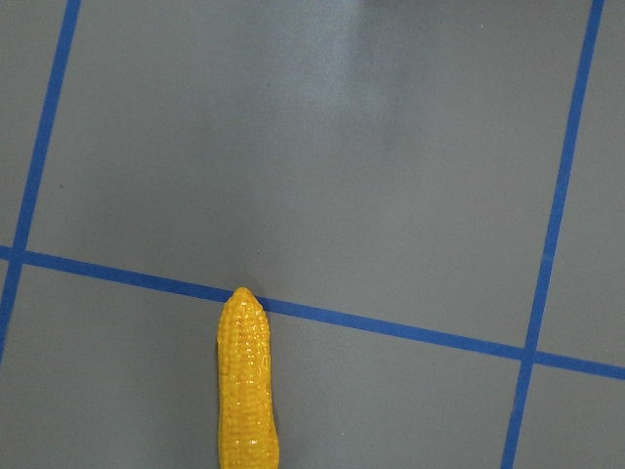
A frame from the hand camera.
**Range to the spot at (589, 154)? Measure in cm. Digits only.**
35.7

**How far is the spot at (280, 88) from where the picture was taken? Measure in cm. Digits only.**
34.2

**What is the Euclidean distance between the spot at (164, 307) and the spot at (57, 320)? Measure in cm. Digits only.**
7.8

